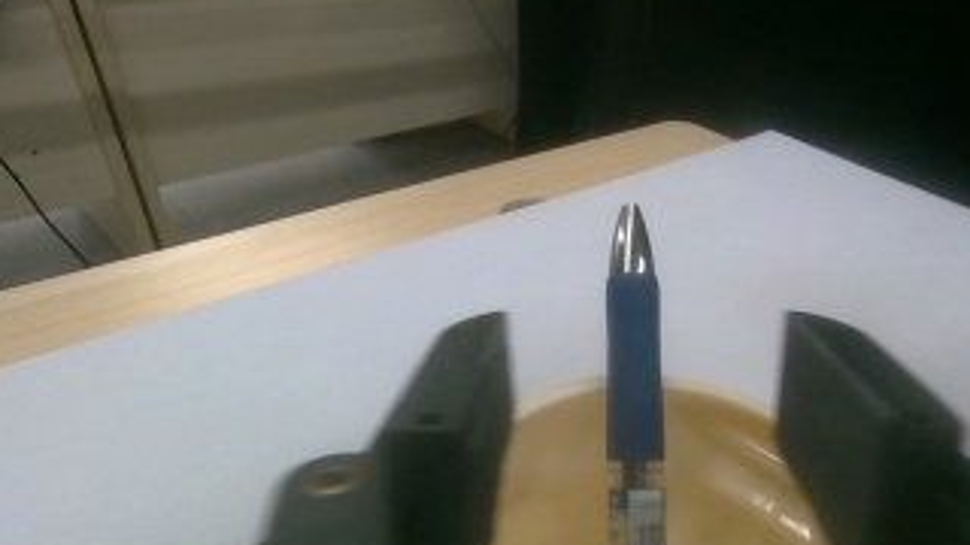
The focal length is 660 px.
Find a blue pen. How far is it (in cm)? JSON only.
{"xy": [638, 498], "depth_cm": 12.8}
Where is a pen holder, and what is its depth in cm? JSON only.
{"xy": [725, 476], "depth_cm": 15.5}
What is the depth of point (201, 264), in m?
0.372
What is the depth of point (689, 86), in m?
1.107
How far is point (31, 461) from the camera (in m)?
0.229
